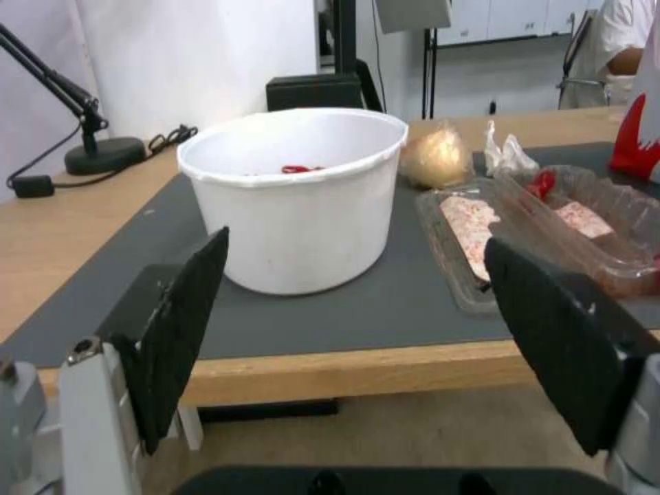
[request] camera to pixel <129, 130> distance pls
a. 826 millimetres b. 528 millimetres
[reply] a
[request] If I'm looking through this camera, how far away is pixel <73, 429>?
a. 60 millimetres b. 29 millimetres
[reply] a
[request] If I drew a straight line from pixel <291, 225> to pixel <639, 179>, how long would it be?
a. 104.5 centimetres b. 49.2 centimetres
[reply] b
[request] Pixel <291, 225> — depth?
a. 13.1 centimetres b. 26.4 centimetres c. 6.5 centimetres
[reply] b
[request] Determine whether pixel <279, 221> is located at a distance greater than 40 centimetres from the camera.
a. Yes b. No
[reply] b
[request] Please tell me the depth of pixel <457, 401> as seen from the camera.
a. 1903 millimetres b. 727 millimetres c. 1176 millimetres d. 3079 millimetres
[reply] c
